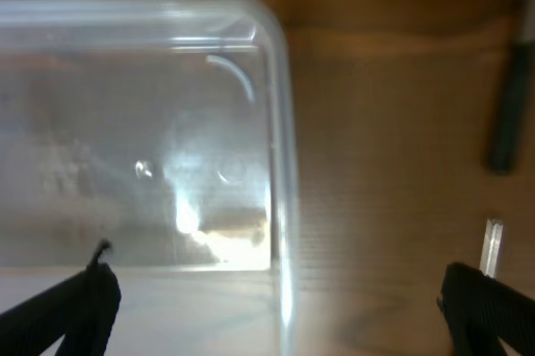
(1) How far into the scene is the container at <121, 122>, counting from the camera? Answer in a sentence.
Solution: The distance from the camera to the container at <121, 122> is 22.5 cm.
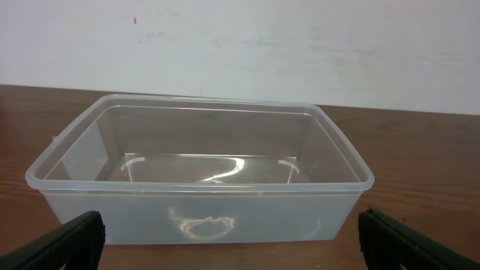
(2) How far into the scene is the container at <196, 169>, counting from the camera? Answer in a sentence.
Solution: The distance from the camera to the container at <196, 169> is 37.8 cm.
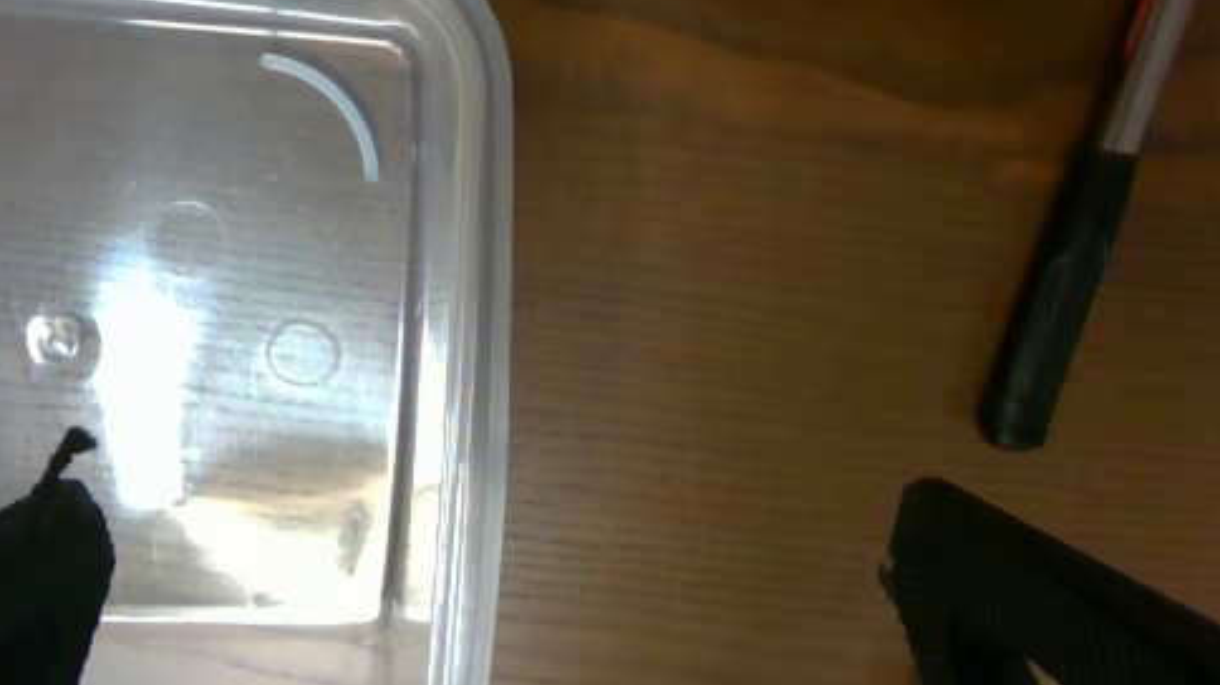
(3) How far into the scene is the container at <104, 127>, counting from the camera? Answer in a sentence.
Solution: The distance from the camera to the container at <104, 127> is 19.3 cm.
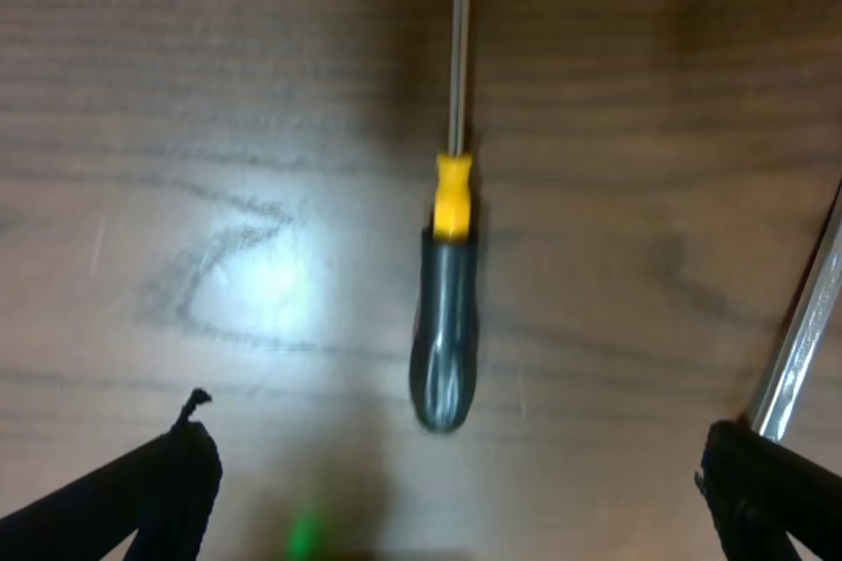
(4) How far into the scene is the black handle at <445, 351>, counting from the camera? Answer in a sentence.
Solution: The distance from the camera to the black handle at <445, 351> is 16.5 cm.
